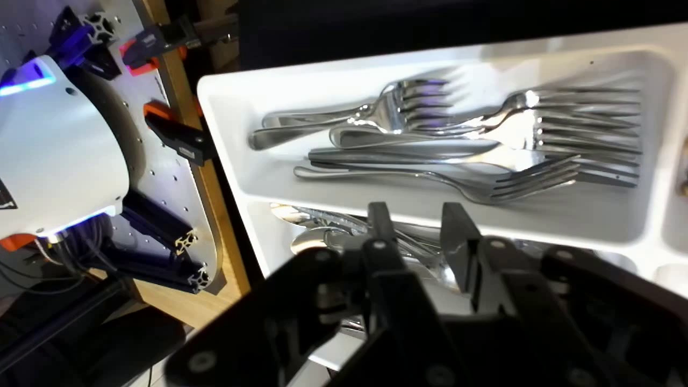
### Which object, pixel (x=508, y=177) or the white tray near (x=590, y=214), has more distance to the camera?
When pixel (x=508, y=177) and the white tray near (x=590, y=214) are compared by camera distance, the farther is pixel (x=508, y=177).

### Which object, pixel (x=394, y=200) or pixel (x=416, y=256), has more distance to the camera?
When pixel (x=394, y=200) and pixel (x=416, y=256) are compared by camera distance, the farther is pixel (x=416, y=256).

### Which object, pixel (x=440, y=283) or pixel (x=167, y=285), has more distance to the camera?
When pixel (x=440, y=283) and pixel (x=167, y=285) are compared by camera distance, the farther is pixel (x=167, y=285).

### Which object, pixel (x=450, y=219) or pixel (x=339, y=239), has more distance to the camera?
When pixel (x=450, y=219) and pixel (x=339, y=239) are compared by camera distance, the farther is pixel (x=339, y=239).

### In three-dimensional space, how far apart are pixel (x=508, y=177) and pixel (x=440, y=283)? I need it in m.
The real-world distance between pixel (x=508, y=177) and pixel (x=440, y=283) is approximately 0.109 meters.

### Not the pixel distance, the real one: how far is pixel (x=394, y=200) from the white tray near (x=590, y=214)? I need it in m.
A string stretched from pixel (x=394, y=200) to the white tray near (x=590, y=214) would measure 0.111 meters.

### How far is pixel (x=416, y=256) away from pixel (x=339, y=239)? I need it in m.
Pixel (x=339, y=239) lies at a distance from pixel (x=416, y=256) of about 0.071 meters.

